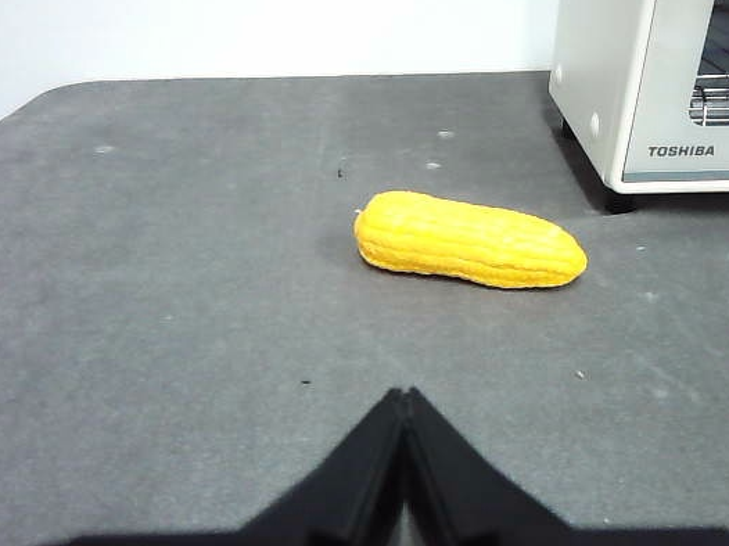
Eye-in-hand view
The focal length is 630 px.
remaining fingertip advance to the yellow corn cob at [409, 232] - 0.240 m
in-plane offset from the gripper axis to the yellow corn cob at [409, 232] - 0.003 m right, then 0.027 m down
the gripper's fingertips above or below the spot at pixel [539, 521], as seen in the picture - above
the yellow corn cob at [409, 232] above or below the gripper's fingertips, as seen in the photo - above
